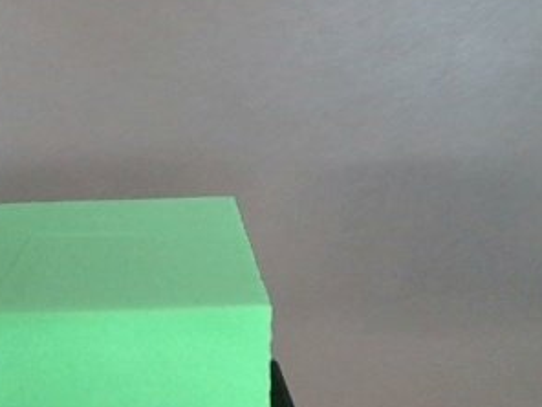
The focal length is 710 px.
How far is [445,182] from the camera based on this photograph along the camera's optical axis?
12.85 inches

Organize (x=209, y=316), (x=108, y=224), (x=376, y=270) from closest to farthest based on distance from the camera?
(x=209, y=316), (x=108, y=224), (x=376, y=270)

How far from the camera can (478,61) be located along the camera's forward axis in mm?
321

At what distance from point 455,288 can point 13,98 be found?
0.213 meters

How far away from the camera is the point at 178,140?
31.4cm

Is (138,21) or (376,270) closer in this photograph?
(138,21)

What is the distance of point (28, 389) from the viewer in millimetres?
114

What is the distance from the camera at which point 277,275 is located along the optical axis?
0.325 m

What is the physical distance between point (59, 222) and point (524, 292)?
0.774ft

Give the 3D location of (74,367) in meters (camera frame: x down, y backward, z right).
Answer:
(0.027, -0.114, -0.032)

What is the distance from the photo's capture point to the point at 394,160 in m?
0.323

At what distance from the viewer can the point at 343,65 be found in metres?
0.316

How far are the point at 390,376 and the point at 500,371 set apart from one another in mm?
47

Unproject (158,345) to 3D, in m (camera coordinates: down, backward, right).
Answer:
(0.023, -0.116, -0.019)

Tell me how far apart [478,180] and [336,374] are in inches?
4.17

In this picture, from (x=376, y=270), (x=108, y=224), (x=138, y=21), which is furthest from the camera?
(x=376, y=270)

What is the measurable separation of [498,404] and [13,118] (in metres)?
0.250

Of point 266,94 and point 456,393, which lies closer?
point 266,94

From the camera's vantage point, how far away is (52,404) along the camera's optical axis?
0.115 metres

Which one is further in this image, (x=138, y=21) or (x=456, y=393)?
(x=456, y=393)

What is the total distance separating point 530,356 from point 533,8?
0.151 meters

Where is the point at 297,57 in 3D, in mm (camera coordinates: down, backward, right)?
(-65, -314, 11)

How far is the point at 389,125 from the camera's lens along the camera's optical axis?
32.1cm
